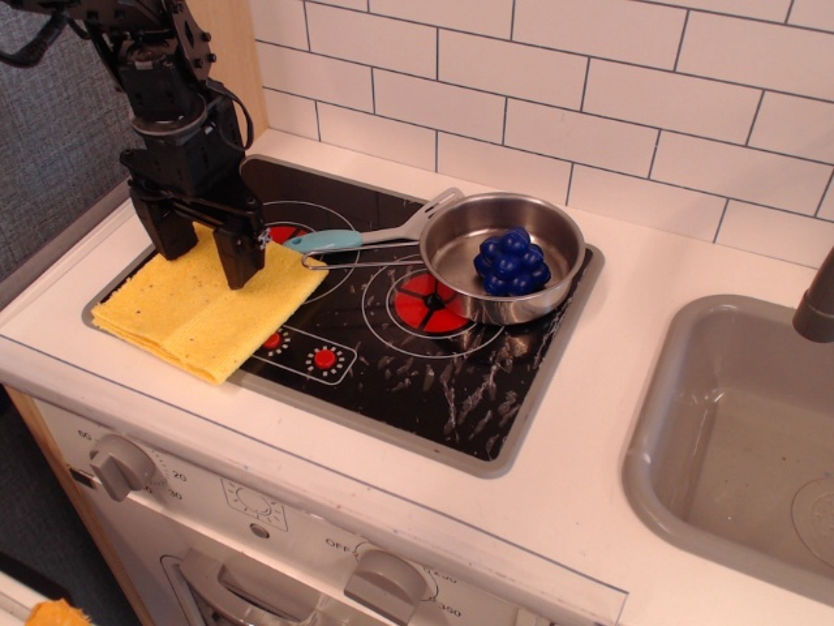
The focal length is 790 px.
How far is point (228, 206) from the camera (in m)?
0.436
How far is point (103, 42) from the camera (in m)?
0.384
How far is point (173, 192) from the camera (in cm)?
44.4
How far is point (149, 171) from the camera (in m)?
0.457
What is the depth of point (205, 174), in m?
0.442
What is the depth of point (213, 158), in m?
0.443
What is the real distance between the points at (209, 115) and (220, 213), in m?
0.058
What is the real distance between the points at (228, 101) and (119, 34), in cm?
6.3
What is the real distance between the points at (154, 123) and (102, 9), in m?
0.079
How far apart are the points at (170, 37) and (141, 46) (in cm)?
1.5
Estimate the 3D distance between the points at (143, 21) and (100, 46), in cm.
3.7
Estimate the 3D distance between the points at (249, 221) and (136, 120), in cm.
7.8
